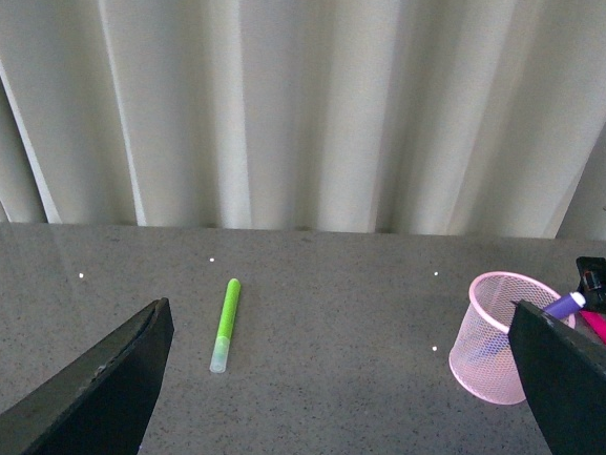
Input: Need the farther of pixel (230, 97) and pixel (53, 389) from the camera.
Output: pixel (230, 97)
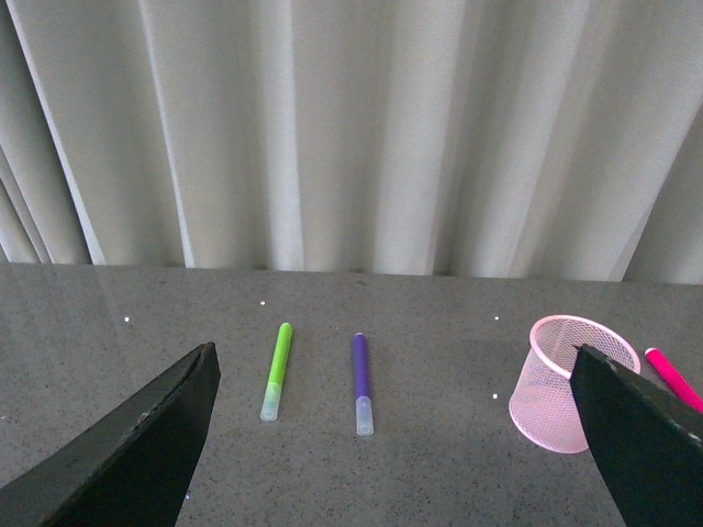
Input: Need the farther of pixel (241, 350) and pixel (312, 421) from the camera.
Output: pixel (241, 350)
